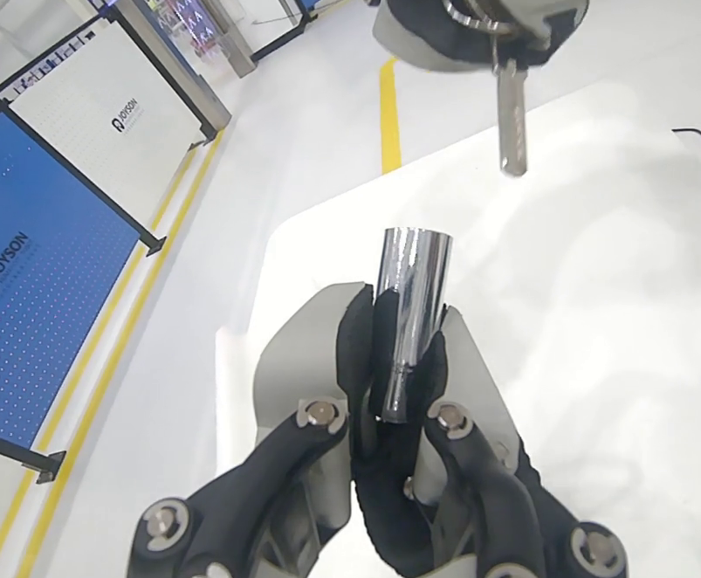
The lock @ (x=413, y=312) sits 10.9 cm from the camera.
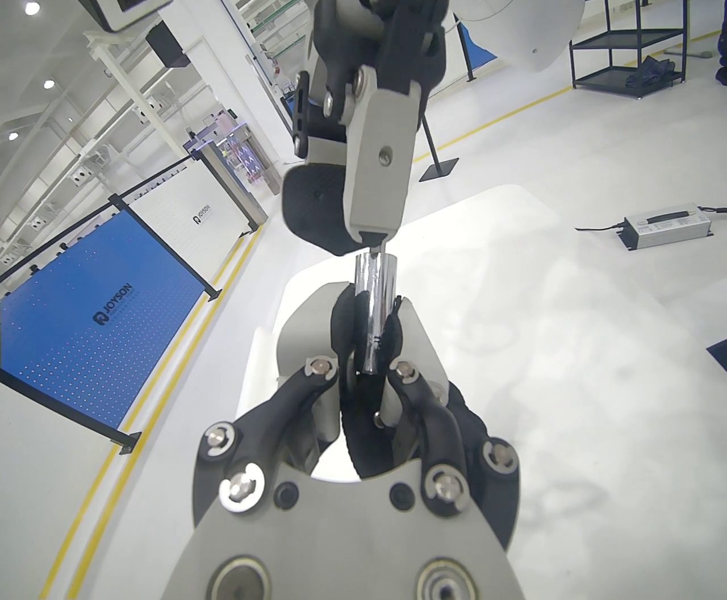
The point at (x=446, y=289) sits 45.6 cm from the camera.
